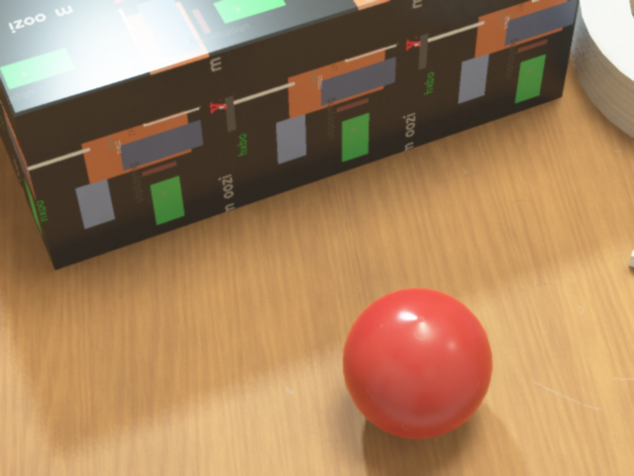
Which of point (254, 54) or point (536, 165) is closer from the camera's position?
point (254, 54)

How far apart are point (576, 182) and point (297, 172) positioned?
94 millimetres

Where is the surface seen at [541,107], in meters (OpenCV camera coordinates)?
(0.079, -0.046, 0.483)

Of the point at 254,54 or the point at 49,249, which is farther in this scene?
the point at 49,249

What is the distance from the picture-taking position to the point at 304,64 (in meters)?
0.42

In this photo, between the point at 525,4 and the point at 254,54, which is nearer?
the point at 254,54

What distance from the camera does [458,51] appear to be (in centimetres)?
44.3

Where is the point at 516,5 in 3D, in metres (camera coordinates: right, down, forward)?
(0.064, -0.074, 0.438)

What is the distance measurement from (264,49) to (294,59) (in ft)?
0.04

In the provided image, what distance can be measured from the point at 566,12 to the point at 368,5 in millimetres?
78

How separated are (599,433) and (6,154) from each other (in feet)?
0.72

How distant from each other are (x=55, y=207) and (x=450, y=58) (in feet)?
0.44

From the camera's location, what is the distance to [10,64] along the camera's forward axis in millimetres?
396

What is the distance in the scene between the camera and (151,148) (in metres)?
0.42

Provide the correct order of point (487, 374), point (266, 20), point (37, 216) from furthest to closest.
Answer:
point (37, 216)
point (266, 20)
point (487, 374)

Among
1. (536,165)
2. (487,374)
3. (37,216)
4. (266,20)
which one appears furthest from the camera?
(536,165)

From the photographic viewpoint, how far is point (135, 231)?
17.38 inches

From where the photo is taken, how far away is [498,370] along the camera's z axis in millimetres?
414

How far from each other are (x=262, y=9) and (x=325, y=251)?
0.271 ft

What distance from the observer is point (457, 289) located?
0.43 m

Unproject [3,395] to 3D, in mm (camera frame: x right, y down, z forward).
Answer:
(-94, 47, 411)

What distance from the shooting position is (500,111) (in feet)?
1.56

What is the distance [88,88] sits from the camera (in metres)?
0.39
